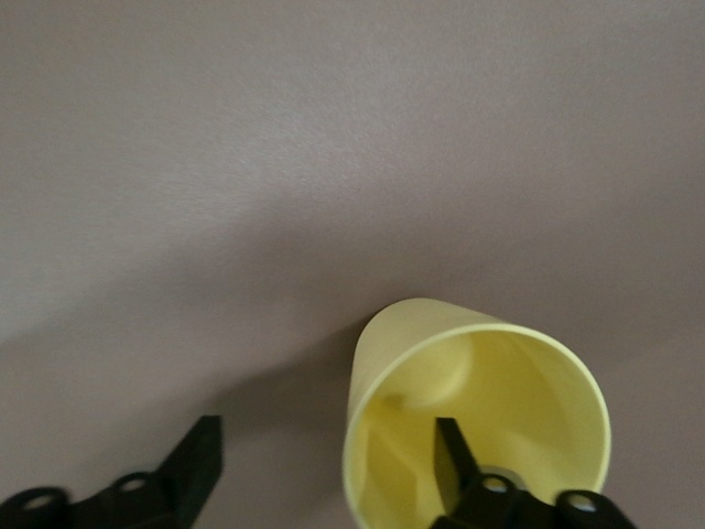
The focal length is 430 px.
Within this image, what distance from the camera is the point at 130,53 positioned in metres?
0.170

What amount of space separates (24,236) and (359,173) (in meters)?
0.144

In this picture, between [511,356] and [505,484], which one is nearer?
[505,484]

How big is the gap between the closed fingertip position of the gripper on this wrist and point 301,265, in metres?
0.071

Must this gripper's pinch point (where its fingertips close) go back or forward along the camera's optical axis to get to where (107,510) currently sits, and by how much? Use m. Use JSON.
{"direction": "back", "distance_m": 0.064}

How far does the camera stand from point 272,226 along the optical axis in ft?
0.617

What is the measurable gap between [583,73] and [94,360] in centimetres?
25.5

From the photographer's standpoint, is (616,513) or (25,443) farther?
(25,443)

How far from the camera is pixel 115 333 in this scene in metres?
0.190

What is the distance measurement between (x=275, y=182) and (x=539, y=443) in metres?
0.146

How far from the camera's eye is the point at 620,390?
0.719 feet

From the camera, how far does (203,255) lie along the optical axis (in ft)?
0.615

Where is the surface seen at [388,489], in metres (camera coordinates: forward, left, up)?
(0.152, -0.012, -0.079)

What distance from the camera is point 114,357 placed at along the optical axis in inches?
7.55

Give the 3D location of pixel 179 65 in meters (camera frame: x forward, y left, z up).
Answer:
(0.173, 0.072, 0.083)

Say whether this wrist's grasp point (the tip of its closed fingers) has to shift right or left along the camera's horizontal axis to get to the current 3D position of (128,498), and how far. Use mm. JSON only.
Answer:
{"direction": "left", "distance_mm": 45}

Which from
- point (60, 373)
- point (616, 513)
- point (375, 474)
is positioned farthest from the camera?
point (60, 373)

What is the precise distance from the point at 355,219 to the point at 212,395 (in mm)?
106

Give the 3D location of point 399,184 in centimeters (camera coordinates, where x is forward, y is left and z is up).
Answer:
(19.0, -1.9, 3.8)

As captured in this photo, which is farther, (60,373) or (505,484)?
(60,373)

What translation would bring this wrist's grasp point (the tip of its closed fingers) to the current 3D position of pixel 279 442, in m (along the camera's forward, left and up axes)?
(0.042, 0.027, -0.022)

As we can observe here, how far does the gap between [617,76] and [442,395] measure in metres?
0.167

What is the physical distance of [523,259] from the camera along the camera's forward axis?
0.201m

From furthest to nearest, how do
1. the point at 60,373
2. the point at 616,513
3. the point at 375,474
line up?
the point at 60,373 > the point at 375,474 > the point at 616,513

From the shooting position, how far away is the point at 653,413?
0.222m

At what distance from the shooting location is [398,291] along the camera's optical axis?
199 millimetres

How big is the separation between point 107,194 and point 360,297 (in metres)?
0.118
